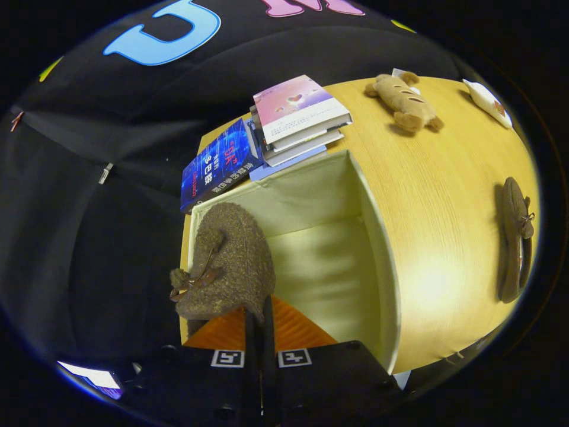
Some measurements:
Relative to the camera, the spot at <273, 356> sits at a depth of 6 cm.
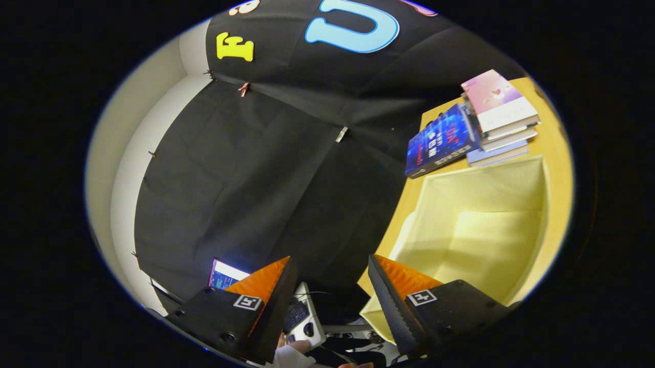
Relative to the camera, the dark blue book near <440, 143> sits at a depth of 36 cm.
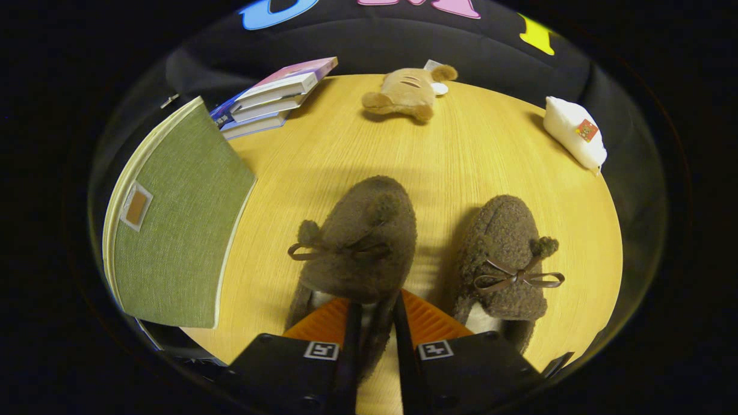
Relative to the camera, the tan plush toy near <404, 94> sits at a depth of 26 cm.
